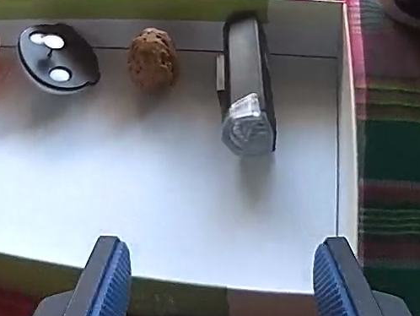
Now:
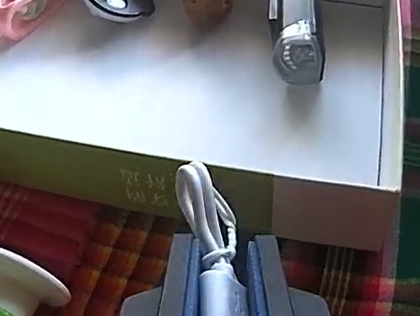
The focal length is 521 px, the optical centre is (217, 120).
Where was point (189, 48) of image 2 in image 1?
[138, 120]
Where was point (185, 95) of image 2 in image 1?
[138, 174]
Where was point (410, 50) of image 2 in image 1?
[365, 102]
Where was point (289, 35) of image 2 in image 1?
[238, 113]
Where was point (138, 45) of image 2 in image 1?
[86, 118]
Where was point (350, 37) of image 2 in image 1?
[302, 96]
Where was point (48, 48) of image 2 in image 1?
out of view
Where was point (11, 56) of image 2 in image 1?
out of view
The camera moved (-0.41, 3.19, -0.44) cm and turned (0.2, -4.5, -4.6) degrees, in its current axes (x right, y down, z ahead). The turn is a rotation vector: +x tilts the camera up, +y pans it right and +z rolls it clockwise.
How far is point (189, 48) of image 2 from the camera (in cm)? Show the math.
Match in image 1: (138, 120)
Lens distortion: small
With the camera's turn undone = (138, 120) rotated by (-0.2, 4.5, 4.6) degrees = (180, 117)
Parallax in y = 117 - 48 = 69 px
Pixels from centre = 117 - 120 = -3 px
Depth = (focal length · move down - pixels from centre · move ahead) / parallax = (521 · 3.19 - (-3) · (-0.44)) / 69 = (1661.99 - 1.32) / 69 = 1660.67 / 69 = 24.1 cm
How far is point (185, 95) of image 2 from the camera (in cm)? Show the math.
Match in image 1: (138, 174)
Lens distortion: small
With the camera's turn undone = (138, 174) rotated by (-0.2, 4.5, 4.6) degrees = (175, 171)
Parallax in y = 171 - 95 = 76 px
Pixels from centre = 171 - 120 = 51 px
Depth = (focal length · move down - pixels from centre · move ahead) / parallax = (521 · 3.19 - 51 · (-0.44)) / 76 = (1661.99 - (-22.44)) / 76 = 1684.43 / 76 = 22.2 cm
